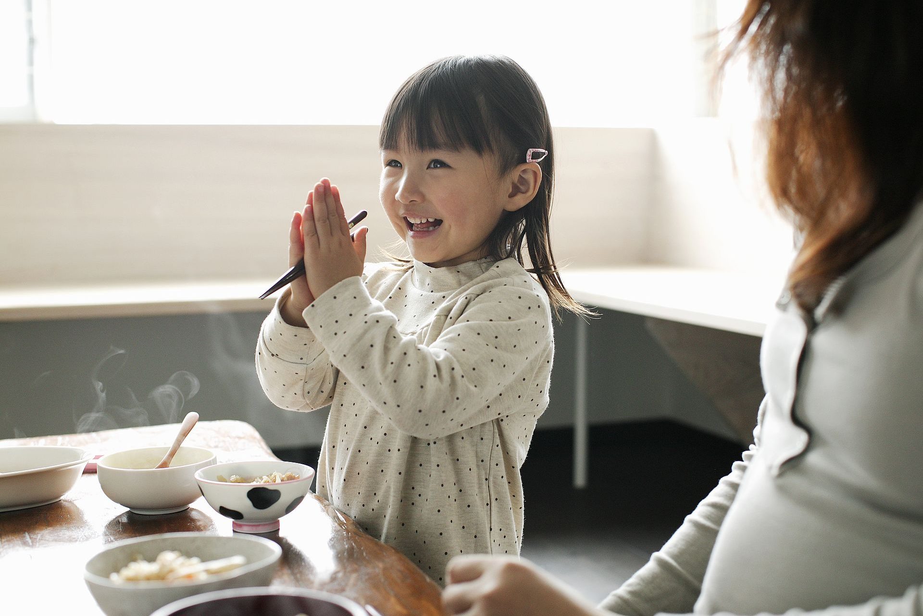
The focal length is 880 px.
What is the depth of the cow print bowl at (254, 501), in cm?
87.7
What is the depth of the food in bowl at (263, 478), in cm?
96.3
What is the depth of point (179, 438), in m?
1.064
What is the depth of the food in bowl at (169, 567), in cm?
67.4
